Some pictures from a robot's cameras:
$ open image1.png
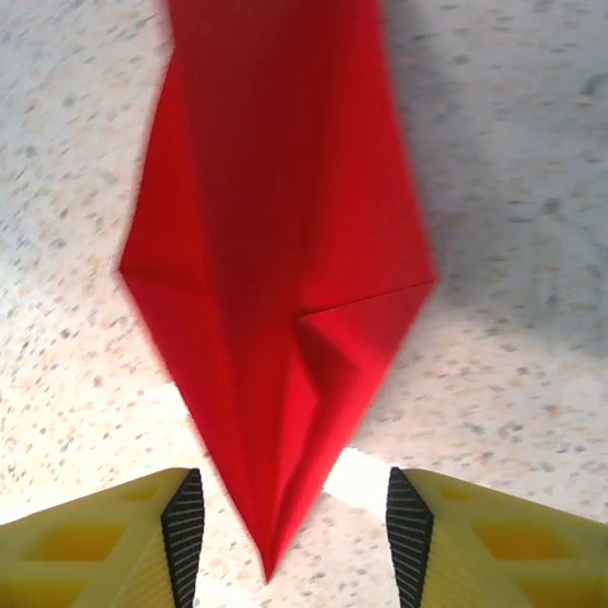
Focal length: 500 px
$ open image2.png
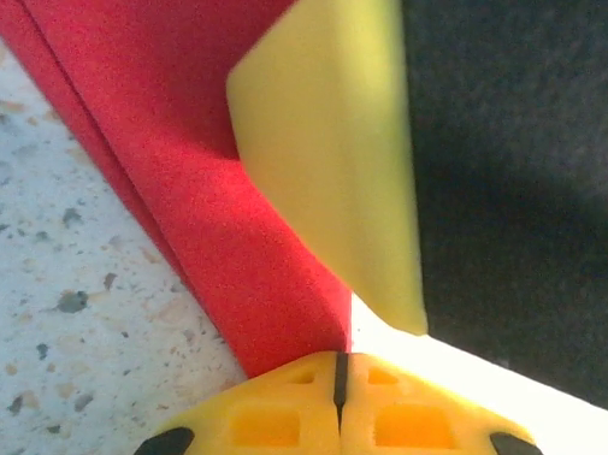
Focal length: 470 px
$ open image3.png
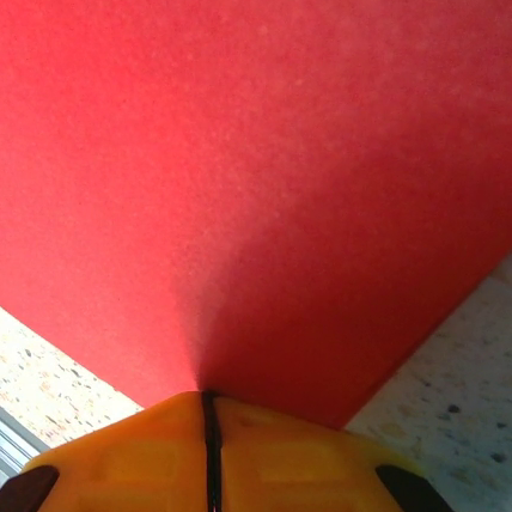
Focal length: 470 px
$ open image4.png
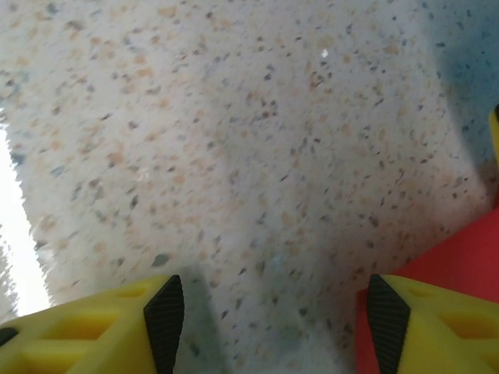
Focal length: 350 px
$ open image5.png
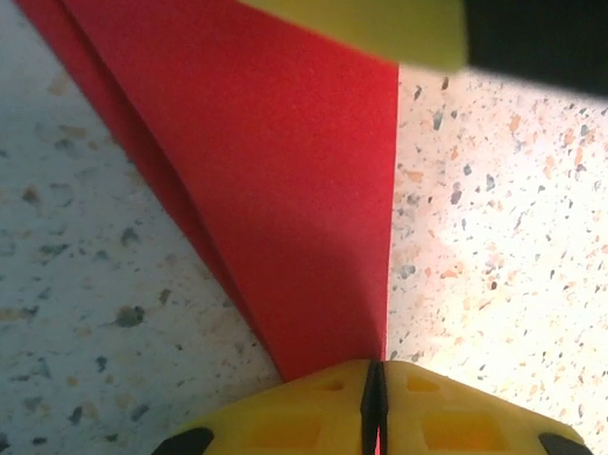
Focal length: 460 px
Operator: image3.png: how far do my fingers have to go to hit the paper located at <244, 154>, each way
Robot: 0.1 in right, 2.3 in up and 0.6 in back
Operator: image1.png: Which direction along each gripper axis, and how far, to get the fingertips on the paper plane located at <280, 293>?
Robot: 0.2 in left, 0.3 in up and 2.9 in forward
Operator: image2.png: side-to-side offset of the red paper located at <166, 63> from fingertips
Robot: 0.9 in left
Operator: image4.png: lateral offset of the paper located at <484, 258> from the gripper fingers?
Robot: 3.2 in right
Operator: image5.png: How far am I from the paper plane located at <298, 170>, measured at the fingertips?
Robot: 1.9 in
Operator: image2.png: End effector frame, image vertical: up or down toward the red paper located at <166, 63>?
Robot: Up
